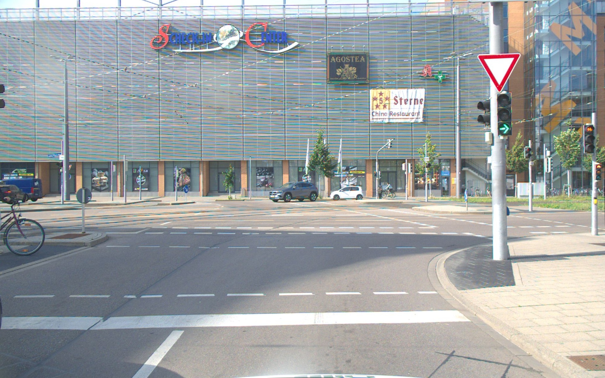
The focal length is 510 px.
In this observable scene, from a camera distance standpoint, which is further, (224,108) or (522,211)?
(224,108)

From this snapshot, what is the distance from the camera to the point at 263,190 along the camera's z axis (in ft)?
215

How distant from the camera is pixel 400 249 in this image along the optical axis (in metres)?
12.0

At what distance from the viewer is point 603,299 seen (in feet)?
20.9

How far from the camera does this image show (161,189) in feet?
216

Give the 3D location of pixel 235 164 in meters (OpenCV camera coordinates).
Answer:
(-9.59, -2.67, 67.71)

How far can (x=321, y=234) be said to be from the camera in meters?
14.9

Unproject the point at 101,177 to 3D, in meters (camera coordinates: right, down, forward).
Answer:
(-26.67, -1.03, 66.01)

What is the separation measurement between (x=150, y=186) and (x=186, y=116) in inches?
389

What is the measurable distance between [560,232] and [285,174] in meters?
51.1

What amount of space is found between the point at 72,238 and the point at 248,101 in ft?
177

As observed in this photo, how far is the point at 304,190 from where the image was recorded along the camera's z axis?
138ft

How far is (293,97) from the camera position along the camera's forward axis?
64761 millimetres

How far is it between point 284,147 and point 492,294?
192ft

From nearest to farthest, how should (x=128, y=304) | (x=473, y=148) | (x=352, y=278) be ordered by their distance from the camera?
(x=128, y=304), (x=352, y=278), (x=473, y=148)

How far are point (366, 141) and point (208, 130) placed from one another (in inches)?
799

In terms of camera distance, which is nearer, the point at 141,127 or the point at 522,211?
the point at 522,211

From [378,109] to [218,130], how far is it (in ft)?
67.7

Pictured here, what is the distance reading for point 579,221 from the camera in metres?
19.3

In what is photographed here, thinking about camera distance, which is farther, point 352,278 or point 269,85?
point 269,85

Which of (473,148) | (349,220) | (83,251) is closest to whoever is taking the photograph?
(83,251)

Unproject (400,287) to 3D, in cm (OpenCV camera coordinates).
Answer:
(139, 146, 764)

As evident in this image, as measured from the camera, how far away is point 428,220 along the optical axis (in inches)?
790
